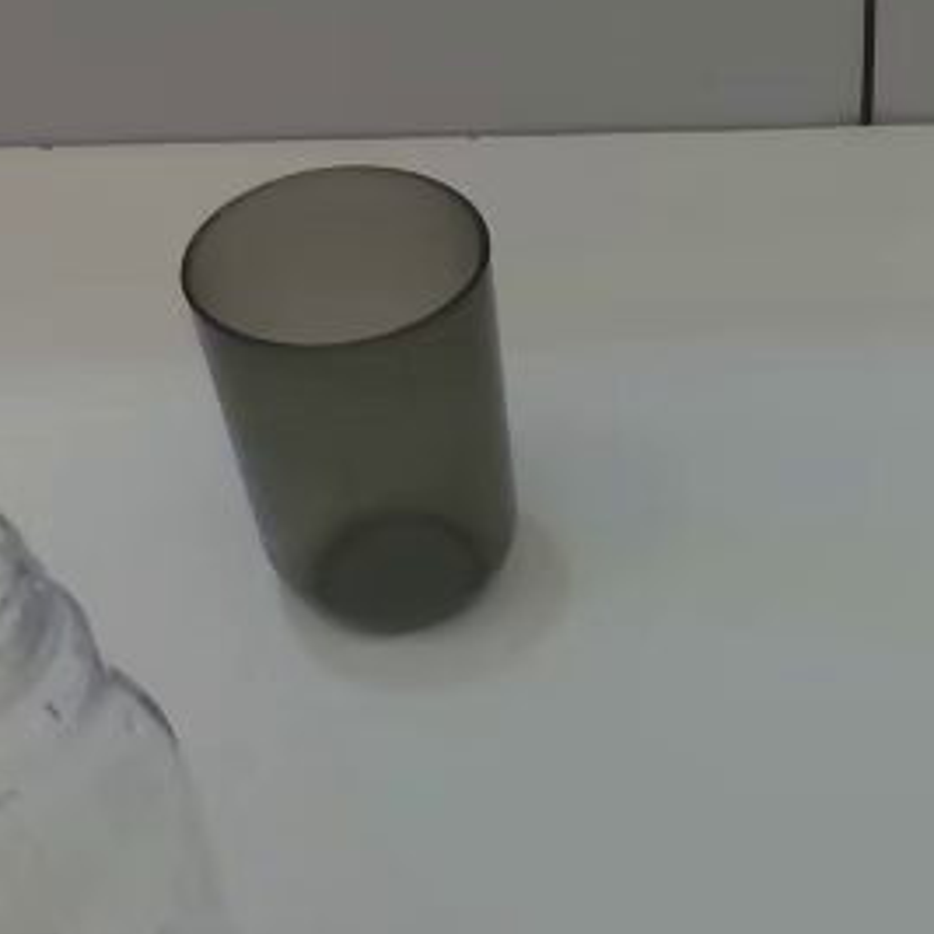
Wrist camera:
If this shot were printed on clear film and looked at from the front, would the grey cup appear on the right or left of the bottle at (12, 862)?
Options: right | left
right
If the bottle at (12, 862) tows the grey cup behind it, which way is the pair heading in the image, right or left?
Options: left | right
left
